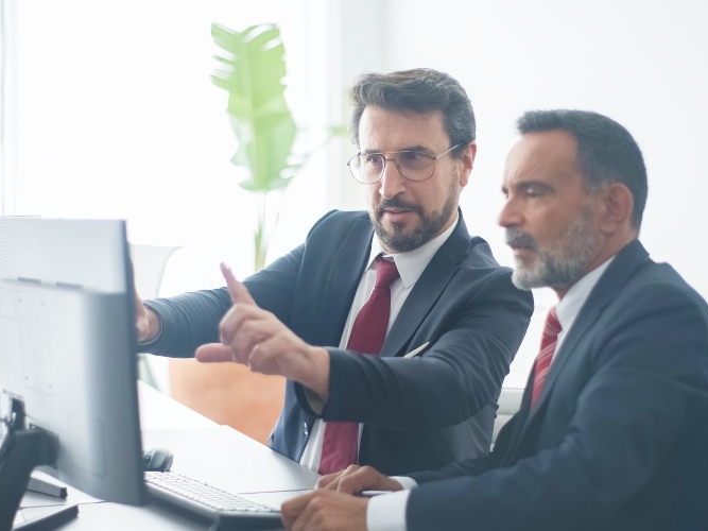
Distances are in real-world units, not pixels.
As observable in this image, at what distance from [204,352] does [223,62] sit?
2.97 metres

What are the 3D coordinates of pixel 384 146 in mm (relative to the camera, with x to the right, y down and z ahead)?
(70, -273, 1948)

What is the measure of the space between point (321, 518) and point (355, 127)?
1.21m

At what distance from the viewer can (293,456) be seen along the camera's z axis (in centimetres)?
189

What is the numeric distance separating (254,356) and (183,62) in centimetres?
377

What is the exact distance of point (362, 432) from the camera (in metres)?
1.71

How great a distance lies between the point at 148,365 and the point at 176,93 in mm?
1818

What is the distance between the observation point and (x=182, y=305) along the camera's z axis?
6.61 feet

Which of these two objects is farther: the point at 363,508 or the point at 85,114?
the point at 85,114

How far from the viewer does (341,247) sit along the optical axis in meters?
2.12

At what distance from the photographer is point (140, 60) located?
4596 millimetres

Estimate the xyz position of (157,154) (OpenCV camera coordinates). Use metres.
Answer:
(-1.07, -0.60, 4.66)

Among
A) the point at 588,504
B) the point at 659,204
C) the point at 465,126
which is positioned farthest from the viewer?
the point at 659,204

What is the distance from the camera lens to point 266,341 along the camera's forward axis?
1270mm

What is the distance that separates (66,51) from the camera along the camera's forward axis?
4375mm

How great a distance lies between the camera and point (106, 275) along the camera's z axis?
103 cm

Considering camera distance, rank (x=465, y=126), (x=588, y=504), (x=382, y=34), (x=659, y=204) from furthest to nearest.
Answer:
(x=382, y=34) → (x=659, y=204) → (x=465, y=126) → (x=588, y=504)

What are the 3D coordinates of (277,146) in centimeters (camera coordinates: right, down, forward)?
(-37, -58, 413)

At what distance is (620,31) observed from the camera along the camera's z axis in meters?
3.53

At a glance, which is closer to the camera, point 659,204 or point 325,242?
point 325,242

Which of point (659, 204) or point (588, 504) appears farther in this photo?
point (659, 204)

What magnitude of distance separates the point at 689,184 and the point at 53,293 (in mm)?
2685

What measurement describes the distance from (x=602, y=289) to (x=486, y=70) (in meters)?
3.28
